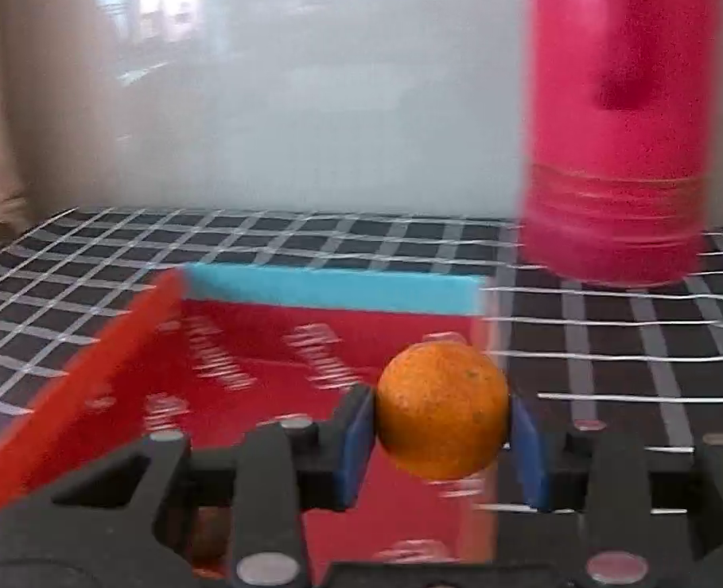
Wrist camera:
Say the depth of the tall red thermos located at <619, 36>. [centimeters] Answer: 29.6 cm.
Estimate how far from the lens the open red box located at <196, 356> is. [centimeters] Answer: 31.8 cm.
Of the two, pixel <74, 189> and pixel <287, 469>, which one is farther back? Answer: Pixel <74, 189>.
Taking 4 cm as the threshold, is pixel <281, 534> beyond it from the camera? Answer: Yes.
